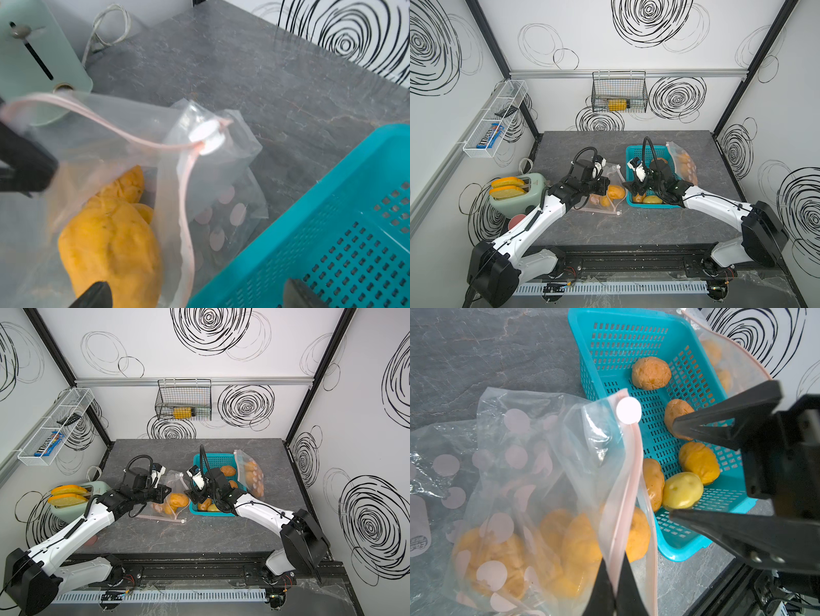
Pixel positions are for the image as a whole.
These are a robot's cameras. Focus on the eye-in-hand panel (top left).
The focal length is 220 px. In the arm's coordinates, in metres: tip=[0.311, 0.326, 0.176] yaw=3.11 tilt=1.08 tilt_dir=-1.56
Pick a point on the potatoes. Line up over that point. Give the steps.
Potatoes: at (110, 259)
Going straight down, the gripper lands at: (204, 304)
Gap right in the picture ~ -0.056 m
Gap up in the picture ~ 0.019 m
Picture right, in the arm's axes = (cos(yaw), sin(yaw)) = (cos(3.11), sin(3.11)) = (-1.000, 0.032)
Picture up, in the arm's axes = (-sin(yaw), cos(yaw)) = (-0.032, -1.000)
Move = gap right * picture right + gap up * picture up = -0.056 * (-1.000, 0.032) + 0.019 * (-0.032, -1.000) = (0.055, -0.021) m
New position = tip + move = (0.311, 0.326) + (0.055, -0.021) = (0.366, 0.305) m
Distance to move = sqrt(0.055**2 + (-0.021)**2) = 0.059 m
Lined up already (within 0.02 m)? 0.059 >= 0.02, so no
